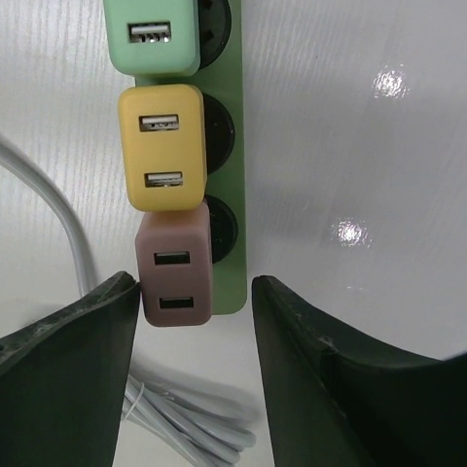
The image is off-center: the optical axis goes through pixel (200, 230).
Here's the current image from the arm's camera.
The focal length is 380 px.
(1) quick one: x, y, z of the yellow plug from the camera in inches? axes x right, y down, z forward.
Solution: (-0.5, -1.4, 4.7)
(2) Give the green power strip's coordinates in the camera frame, in inches, with axes x right, y down, z forward.
Solution: (0.3, -2.5, 6.3)
(3) Tell me the coordinates of the round socket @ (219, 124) in the camera's frame of reference, where the axes are x right, y down, z forward, in inches.
Solution: (0.3, -1.8, 6.4)
